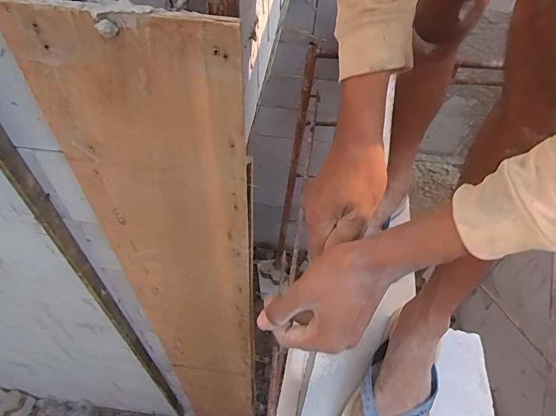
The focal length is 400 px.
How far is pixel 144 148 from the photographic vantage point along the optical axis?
0.618 meters

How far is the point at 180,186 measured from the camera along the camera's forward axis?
67.0cm

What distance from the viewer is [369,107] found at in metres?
0.343

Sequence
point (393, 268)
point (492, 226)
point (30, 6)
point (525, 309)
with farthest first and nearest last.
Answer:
point (525, 309) → point (30, 6) → point (393, 268) → point (492, 226)

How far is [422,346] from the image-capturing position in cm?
52.8

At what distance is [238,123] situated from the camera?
1.796ft

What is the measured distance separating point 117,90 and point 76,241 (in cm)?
49.9

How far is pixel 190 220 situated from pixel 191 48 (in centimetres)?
34.2

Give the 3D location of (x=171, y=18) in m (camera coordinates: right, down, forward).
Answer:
(-0.121, -0.217, 0.445)

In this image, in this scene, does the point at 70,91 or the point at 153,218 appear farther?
the point at 153,218

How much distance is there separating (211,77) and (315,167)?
3.994 feet

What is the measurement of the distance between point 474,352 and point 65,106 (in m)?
0.721

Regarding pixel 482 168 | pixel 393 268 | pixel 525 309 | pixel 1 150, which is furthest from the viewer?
pixel 525 309

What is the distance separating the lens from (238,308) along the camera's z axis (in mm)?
1029

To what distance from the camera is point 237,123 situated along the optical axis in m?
0.546

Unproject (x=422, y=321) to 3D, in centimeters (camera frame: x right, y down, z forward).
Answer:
(19.0, 14.8, 52.2)

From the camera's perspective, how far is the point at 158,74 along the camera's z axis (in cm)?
49.3

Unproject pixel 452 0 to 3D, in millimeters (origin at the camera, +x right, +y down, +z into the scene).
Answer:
(226, -268, 501)

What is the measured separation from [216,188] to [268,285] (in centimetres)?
207.2

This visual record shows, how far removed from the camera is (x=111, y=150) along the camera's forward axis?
62.5 cm

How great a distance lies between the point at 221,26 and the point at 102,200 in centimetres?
43.1

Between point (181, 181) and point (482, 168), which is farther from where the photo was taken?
point (181, 181)

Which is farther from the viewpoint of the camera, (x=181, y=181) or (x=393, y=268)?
(x=181, y=181)
